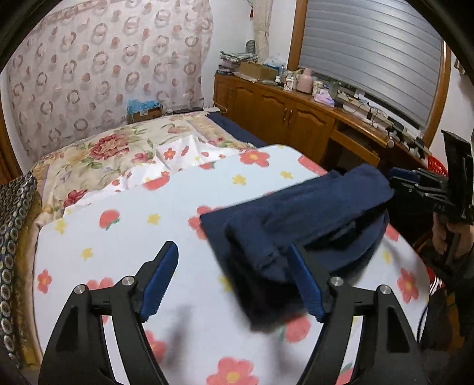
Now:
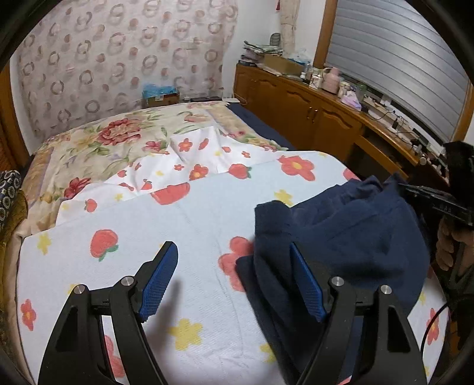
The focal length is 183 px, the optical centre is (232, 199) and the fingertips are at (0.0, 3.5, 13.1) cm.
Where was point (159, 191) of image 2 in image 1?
[146, 183]
